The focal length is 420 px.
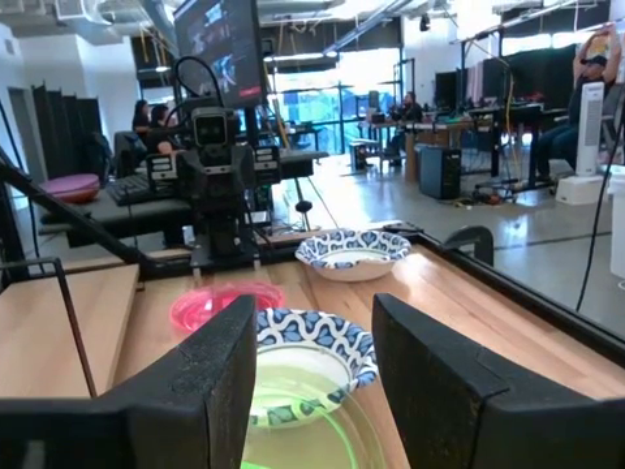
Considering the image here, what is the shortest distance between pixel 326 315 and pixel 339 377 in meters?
0.07

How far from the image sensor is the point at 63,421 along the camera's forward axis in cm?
3.3

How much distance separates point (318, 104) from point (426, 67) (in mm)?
1416

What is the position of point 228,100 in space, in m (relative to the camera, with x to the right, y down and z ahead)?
(-0.245, -0.386, 1.208)

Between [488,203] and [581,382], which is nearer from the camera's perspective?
[581,382]

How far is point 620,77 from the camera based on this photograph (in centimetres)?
404.0

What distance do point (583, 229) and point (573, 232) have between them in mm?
113

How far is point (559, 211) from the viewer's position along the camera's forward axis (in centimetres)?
398.3

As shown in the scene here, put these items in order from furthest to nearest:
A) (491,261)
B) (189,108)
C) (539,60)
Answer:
(539,60)
(491,261)
(189,108)

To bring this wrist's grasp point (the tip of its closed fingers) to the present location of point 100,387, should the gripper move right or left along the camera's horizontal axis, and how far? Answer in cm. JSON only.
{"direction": "left", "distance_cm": 18.9}

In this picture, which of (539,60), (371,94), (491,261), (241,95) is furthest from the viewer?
(371,94)

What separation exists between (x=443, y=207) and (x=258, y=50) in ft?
11.82

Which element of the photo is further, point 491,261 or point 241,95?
point 241,95

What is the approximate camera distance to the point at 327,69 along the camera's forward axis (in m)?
5.28

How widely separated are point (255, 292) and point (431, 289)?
0.25 meters

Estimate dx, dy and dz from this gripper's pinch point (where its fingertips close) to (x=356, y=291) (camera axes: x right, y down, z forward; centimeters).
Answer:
(6.1, 6.4, 51.6)

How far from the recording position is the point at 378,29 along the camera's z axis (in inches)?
207.05

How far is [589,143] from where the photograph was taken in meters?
4.09

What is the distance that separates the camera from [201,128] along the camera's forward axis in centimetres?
57.3

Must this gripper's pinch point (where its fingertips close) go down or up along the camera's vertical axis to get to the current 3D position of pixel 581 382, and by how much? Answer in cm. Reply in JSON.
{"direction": "down", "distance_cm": 11.5}

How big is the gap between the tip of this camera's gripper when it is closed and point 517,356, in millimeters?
406

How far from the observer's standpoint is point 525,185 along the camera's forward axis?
181.86 inches

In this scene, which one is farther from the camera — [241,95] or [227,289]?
[241,95]

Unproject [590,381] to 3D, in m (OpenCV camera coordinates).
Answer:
(0.251, 0.133, 0.400)

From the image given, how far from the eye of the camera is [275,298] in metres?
0.60

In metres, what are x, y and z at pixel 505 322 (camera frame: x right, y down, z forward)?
(0.226, 0.103, 0.512)

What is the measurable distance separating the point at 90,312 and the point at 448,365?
0.54 metres
